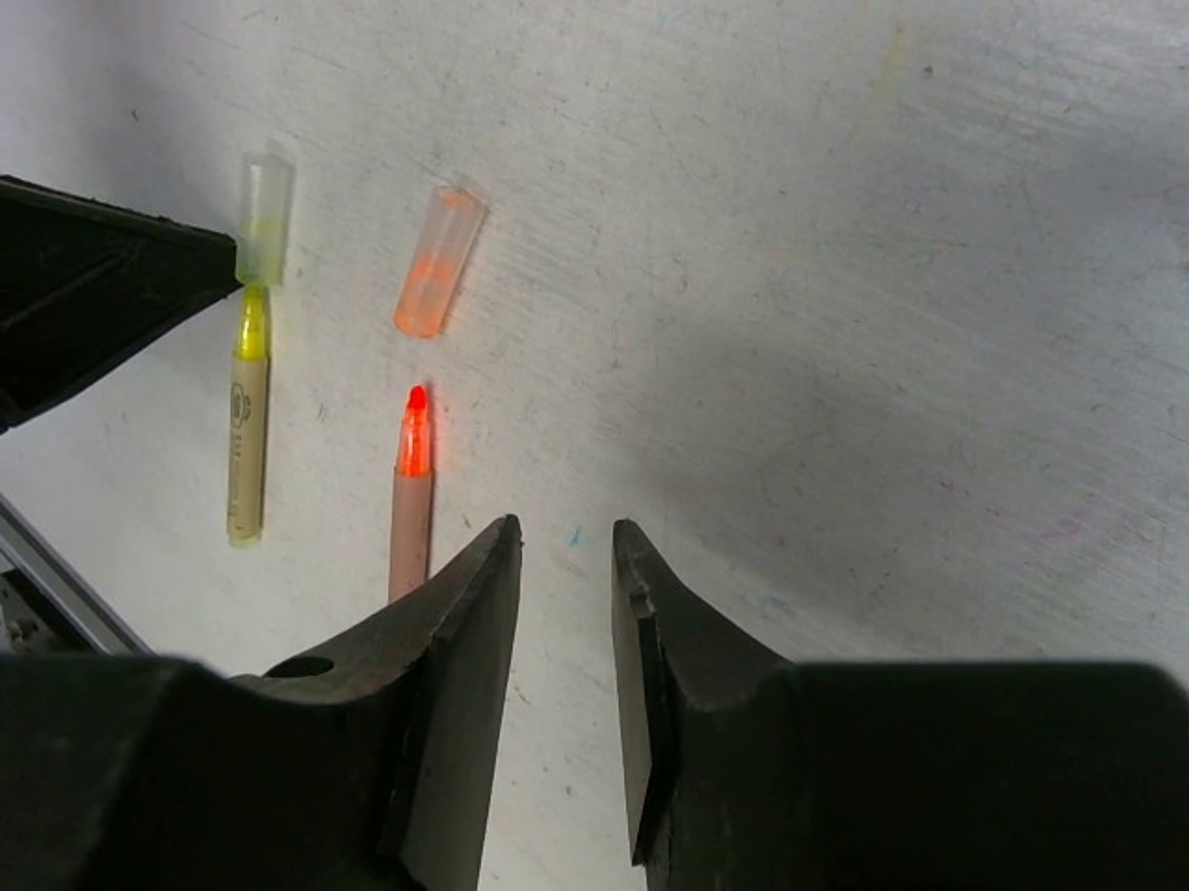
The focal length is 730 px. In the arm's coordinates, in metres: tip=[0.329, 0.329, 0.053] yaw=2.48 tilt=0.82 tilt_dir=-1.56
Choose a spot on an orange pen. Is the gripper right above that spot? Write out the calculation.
Orange pen: pixel (415, 453)
Spot straight below the gripper: (649, 491)
Gap right in the picture ≈ -0.072 m
Gap up in the picture ≈ 0.000 m
Picture right, in the arm's axes = (cos(yaw), sin(yaw)) = (cos(2.48), sin(2.48)) = (-0.789, 0.614)
Picture up, in the arm's axes = (-sin(yaw), cos(yaw)) = (-0.614, -0.789)
Move = gap right * picture right + gap up * picture up = -0.072 * (-0.789, 0.614) + 0.000 * (-0.614, -0.789) = (0.057, -0.044) m
New position = tip + move = (0.329, 0.329) + (0.057, -0.044) = (0.386, 0.285) m
Distance to move = sqrt(0.057^2 + (-0.044)^2) = 0.072 m
Lined up (within 0.02 m)? 0.072 >= 0.02, so no
